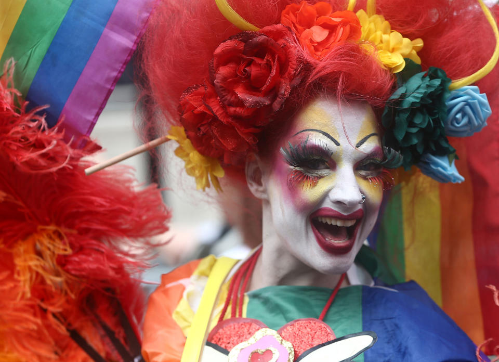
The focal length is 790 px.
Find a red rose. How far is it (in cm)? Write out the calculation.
Position in the image: (255, 72)
Edges: (232, 115), (281, 25)
Apparent size = sqrt((281 - 232)^2 + (115 - 25)^2) = 102 px
Physical size: about 11.4 cm
Distance = focal length * physical size / apparent size = 790 * 11.4 / 102 = 88.3 cm
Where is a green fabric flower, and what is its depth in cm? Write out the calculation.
Position in the image: (418, 117)
Edges: (406, 169), (430, 67)
Apparent size = sqrt((430 - 406)^2 + (169 - 67)^2) = 105 px
Physical size: about 12.1 cm
Distance = focal length * physical size / apparent size = 790 * 12.1 / 105 = 91.0 cm
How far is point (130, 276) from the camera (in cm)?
108.5
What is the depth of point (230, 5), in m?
0.906
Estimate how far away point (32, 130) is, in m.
0.990
